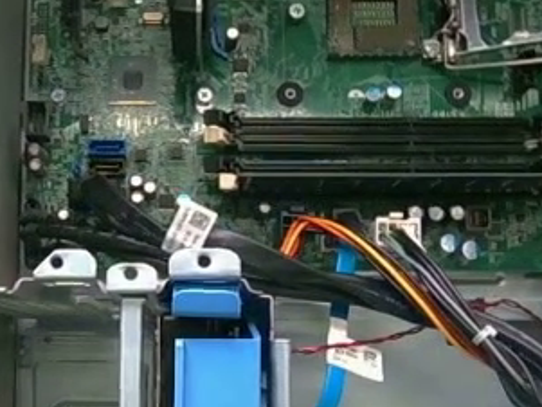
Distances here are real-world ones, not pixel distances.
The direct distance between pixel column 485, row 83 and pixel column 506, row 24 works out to 0.029 metres.
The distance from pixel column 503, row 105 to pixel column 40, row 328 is 0.232 metres.
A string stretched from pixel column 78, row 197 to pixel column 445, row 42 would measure 0.179 metres.
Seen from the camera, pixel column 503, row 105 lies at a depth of 0.346 metres.
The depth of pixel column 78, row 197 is 0.280 metres.
